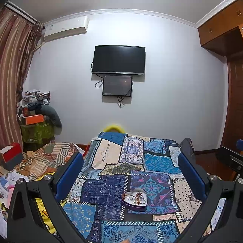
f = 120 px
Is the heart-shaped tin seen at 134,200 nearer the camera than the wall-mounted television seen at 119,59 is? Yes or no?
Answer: yes
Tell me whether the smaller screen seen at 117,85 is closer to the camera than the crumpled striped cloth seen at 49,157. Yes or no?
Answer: no
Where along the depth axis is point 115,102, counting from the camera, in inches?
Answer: 63.8 inches
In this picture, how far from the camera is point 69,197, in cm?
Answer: 40.2 centimetres
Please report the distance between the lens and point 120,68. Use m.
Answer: 1.446 metres
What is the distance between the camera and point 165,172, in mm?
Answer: 600 millimetres
